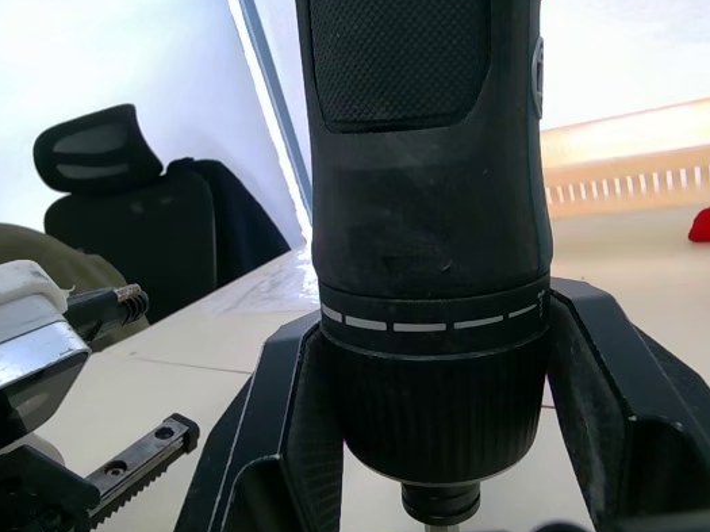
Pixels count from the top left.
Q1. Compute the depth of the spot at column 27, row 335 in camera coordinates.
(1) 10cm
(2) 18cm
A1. 1

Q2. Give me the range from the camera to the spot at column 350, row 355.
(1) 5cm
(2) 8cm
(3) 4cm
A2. 2

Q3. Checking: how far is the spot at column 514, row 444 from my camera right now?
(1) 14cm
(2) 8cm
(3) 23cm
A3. 2

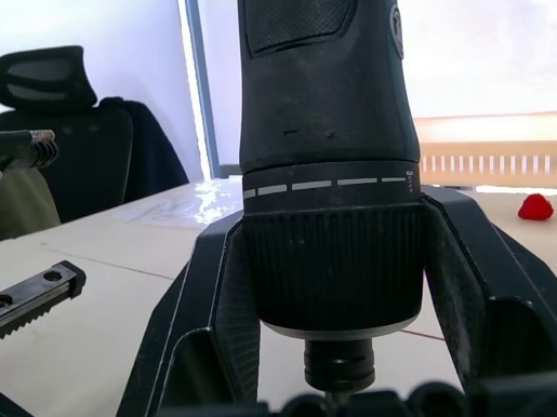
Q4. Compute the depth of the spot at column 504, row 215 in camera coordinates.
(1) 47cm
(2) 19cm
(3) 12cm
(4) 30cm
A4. 1

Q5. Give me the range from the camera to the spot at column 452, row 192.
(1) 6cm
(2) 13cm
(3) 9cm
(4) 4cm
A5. 3

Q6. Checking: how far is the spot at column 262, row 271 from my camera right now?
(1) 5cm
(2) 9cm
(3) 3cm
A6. 2

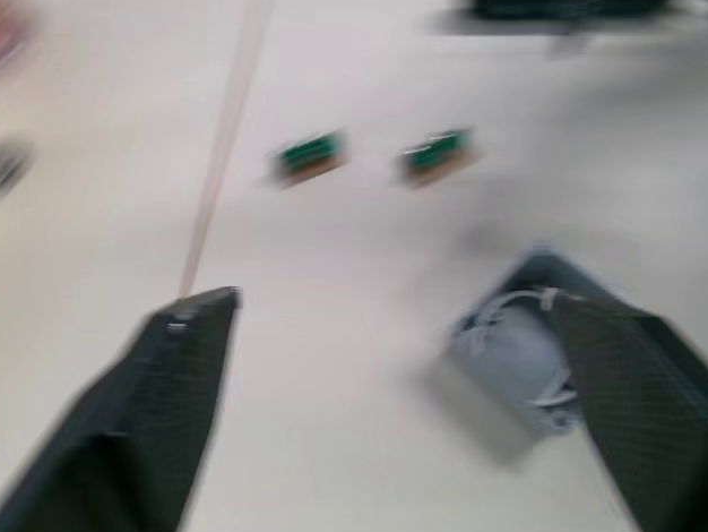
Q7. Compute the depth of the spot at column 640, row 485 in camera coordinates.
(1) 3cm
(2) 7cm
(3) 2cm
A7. 2

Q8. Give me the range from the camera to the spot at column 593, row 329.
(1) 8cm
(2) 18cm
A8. 1

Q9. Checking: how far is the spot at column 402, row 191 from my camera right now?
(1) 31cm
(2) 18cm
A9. 1

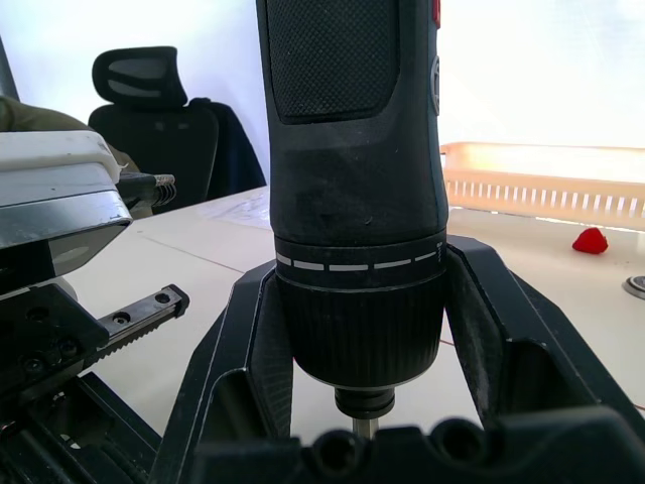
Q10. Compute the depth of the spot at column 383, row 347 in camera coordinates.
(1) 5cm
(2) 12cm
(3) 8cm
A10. 3

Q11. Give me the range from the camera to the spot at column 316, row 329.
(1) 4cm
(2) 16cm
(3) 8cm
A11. 3

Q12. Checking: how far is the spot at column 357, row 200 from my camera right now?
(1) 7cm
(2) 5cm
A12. 1

